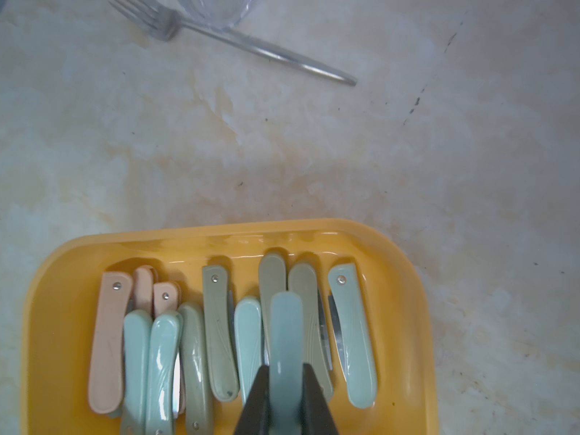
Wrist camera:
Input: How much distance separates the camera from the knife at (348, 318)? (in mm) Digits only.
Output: 180
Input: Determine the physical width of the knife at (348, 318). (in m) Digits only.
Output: 0.024
